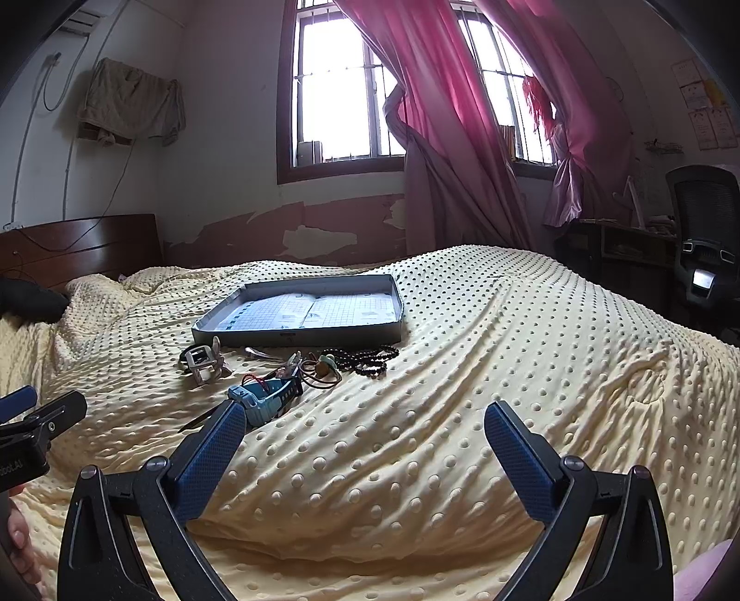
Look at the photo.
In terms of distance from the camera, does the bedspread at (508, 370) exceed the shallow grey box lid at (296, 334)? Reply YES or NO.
NO
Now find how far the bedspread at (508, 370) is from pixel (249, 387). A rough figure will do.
28 centimeters
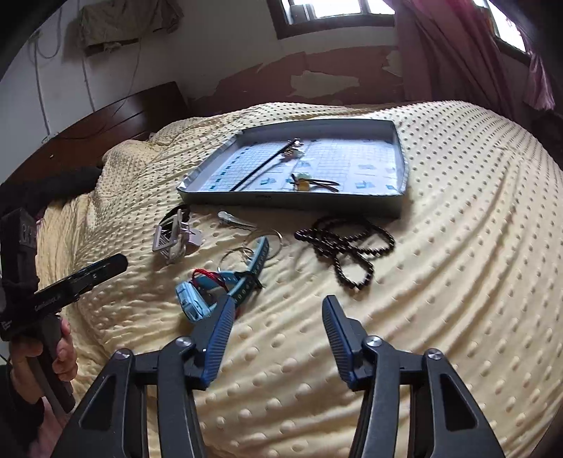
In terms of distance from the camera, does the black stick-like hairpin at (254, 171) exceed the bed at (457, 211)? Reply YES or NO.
YES
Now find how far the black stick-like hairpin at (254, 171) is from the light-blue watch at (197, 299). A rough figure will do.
23 centimeters
